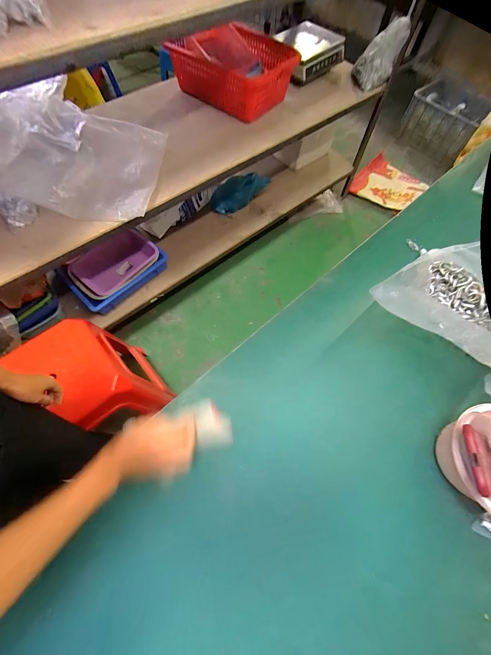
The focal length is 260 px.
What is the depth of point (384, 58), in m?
0.969
